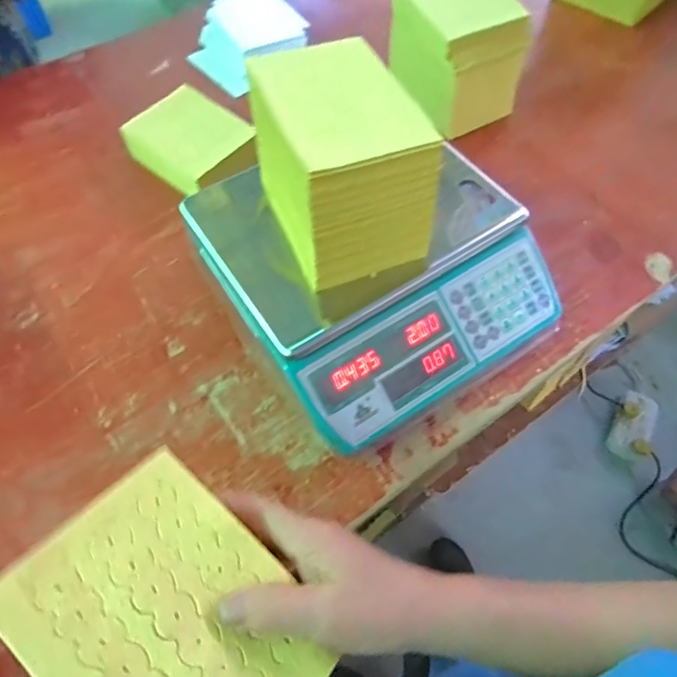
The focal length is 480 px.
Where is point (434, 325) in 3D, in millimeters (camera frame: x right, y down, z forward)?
(95, -13, 474)

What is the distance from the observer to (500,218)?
0.486m

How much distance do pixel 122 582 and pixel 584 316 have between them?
0.519 meters

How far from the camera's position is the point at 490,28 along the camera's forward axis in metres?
0.620

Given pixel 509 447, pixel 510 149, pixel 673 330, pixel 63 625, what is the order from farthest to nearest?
pixel 673 330 → pixel 509 447 → pixel 510 149 → pixel 63 625

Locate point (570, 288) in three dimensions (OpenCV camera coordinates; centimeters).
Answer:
(27.9, -6.0, 57.6)

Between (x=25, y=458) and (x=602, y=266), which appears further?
(x=602, y=266)

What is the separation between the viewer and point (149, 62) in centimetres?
81.0

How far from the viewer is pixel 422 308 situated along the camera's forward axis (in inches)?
18.56

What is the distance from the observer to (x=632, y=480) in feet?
4.334

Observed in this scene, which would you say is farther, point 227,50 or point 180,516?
point 227,50

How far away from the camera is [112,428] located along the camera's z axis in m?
0.495

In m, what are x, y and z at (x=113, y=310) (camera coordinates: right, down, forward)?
(-0.266, -0.033, 0.566)

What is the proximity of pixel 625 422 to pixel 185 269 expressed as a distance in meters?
1.316

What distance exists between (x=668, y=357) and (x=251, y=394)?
4.885ft

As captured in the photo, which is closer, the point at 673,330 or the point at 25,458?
the point at 25,458

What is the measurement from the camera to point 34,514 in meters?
0.457

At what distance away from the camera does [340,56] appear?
429 millimetres

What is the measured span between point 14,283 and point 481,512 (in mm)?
1196

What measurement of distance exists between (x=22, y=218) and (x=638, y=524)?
1.484 m

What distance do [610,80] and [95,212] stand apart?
806 mm

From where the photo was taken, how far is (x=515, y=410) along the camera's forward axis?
1.034 m

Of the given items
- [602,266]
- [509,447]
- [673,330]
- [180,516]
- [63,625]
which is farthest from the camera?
[673,330]
